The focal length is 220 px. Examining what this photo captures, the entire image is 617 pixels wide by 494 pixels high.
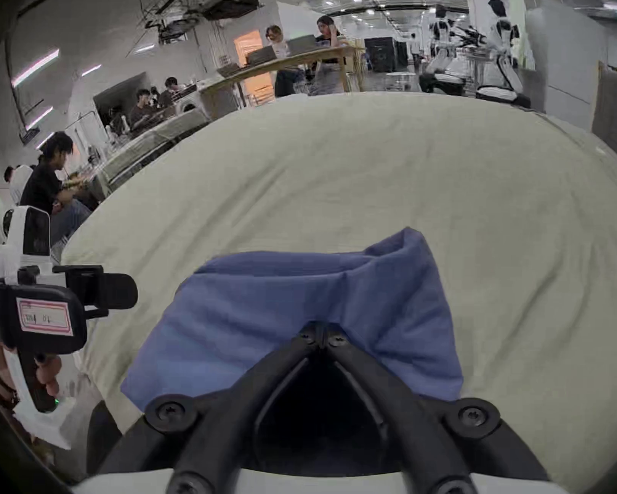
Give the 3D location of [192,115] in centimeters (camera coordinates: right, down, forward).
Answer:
(-111.4, -118.4, 159.0)

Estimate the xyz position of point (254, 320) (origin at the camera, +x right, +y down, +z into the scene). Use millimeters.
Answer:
(-47, 64, 181)

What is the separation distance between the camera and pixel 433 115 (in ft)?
1.385

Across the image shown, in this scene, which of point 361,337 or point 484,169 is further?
point 484,169

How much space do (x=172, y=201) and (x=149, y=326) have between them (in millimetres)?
279

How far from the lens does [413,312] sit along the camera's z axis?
157 millimetres

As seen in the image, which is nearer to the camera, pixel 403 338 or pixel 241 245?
pixel 403 338

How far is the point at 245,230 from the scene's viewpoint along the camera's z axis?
0.254m

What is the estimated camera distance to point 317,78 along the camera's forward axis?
6.457 ft

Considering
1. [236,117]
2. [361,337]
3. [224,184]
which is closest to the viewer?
[361,337]

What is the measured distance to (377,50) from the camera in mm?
4801

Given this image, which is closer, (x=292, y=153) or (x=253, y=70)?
(x=292, y=153)

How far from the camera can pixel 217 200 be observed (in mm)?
326

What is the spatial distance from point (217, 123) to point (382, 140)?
3.227 feet

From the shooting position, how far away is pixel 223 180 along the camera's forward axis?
1.237ft

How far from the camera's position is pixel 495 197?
193 mm

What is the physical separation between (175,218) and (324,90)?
7.807ft

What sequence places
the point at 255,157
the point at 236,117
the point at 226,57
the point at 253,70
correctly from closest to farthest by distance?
the point at 255,157 → the point at 236,117 → the point at 253,70 → the point at 226,57

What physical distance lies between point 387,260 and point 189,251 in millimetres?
232

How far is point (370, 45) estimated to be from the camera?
4750 mm

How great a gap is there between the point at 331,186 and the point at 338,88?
2418mm

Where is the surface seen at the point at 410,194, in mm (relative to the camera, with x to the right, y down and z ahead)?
(120, -61, 231)

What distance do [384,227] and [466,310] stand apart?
0.110m
